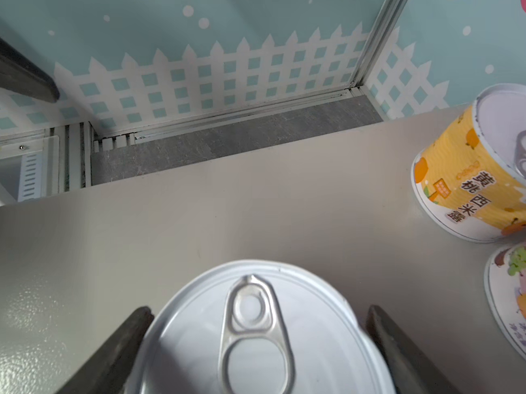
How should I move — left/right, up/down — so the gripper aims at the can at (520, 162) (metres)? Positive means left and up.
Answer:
-0.138, +0.027
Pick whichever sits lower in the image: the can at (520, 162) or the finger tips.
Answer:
the finger tips
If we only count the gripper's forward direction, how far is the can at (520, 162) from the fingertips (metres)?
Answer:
0.065
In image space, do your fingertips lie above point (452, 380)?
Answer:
yes
